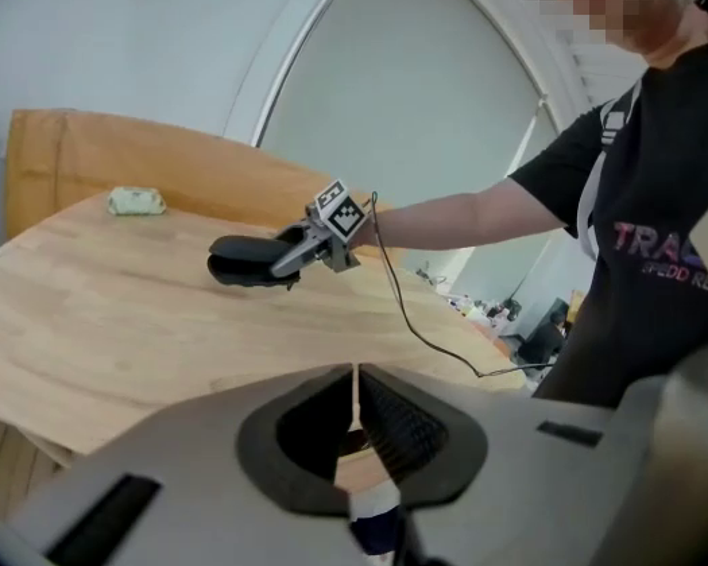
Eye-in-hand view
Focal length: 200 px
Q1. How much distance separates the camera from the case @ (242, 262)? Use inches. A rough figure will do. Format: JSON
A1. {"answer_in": 12}

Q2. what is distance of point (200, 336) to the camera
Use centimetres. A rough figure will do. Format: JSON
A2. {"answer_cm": 26}

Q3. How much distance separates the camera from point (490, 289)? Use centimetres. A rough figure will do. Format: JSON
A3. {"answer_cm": 213}

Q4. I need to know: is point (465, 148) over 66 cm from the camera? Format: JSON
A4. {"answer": true}

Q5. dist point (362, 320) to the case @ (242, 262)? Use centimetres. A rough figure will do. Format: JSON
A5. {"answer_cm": 30}

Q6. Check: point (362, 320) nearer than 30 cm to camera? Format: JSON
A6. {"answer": false}

